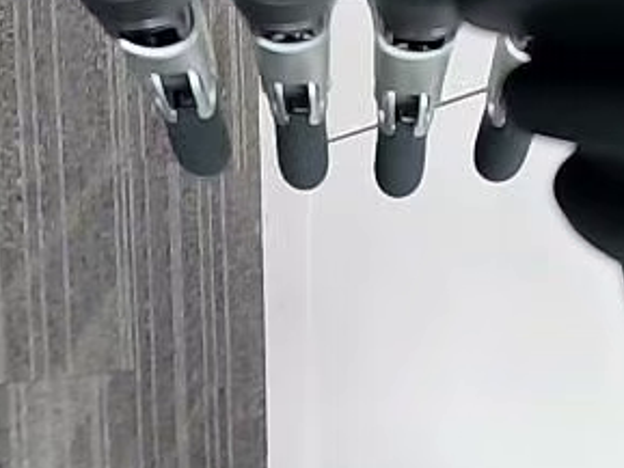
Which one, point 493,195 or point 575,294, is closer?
point 575,294

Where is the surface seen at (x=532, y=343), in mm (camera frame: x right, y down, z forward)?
(147, 74, 432)

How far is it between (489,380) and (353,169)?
238 mm

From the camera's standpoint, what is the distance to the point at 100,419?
61.6cm

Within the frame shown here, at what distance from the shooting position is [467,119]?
0.495 meters

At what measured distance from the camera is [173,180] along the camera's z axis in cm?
67.1

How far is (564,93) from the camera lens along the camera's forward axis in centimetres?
5.5

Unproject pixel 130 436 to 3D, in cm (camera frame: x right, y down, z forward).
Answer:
(-16.6, 18.8, 62.8)

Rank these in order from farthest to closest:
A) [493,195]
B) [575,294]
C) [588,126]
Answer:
[493,195] → [575,294] → [588,126]

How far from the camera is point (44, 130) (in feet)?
2.014

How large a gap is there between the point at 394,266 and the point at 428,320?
0.202 feet

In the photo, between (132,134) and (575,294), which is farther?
(132,134)

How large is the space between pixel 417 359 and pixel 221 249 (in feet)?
0.831

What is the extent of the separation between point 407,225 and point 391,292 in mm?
58

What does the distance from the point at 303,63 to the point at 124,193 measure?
51.1 centimetres

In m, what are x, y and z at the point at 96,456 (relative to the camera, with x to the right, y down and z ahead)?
(-0.191, 0.200, 0.610)

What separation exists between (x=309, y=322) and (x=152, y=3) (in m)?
0.557

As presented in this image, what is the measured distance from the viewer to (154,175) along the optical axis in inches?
26.02

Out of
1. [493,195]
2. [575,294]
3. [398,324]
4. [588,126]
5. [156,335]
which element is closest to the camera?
[588,126]

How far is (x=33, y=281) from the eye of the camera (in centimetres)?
59.7

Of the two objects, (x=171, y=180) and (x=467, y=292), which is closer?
(x=467, y=292)

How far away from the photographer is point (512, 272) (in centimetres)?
45.0

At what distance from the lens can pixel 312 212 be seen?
668mm
